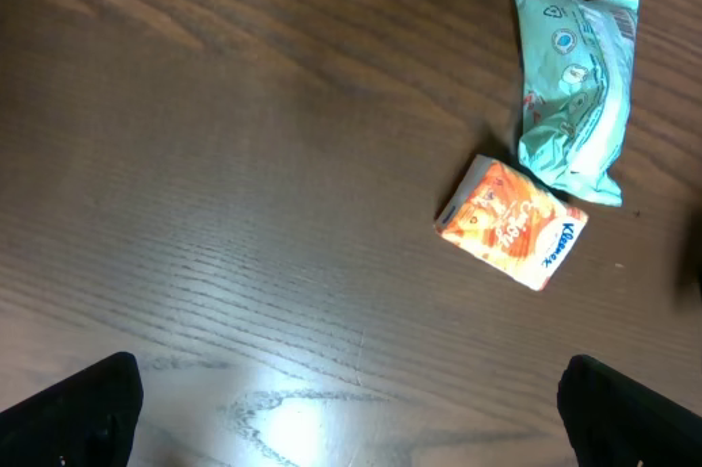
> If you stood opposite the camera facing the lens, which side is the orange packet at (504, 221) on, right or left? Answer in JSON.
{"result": "left"}
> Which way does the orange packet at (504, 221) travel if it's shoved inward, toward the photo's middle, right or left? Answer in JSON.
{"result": "left"}
